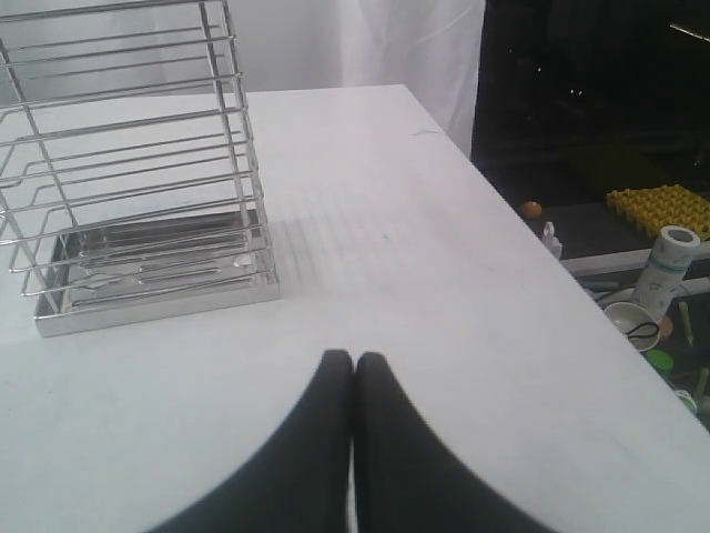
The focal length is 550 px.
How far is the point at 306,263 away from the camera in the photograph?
1.434 feet

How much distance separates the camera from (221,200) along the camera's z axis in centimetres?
51.5

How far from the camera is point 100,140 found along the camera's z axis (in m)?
0.62

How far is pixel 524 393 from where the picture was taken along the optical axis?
0.33 m

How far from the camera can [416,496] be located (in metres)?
0.06

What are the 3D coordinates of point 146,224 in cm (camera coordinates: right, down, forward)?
(-17.7, -1.3, 46.9)

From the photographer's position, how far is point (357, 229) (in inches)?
18.81

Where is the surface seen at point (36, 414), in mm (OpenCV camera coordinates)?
(-175, 97, 305)

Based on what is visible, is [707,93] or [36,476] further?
[707,93]

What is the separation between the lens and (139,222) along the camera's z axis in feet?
1.54

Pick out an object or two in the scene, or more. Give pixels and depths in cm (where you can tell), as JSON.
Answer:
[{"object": "cup", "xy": [635, 325]}, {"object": "white canister", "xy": [670, 267]}, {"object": "yellow tray", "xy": [663, 207], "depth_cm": 185.6}]

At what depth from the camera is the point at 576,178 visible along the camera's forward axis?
80.19 inches

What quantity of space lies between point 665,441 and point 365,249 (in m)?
0.24

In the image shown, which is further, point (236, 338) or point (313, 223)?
point (313, 223)

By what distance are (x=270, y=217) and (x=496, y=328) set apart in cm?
22.6

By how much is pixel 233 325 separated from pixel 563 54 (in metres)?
2.18

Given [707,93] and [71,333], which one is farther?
[707,93]

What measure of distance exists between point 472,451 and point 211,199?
0.48m
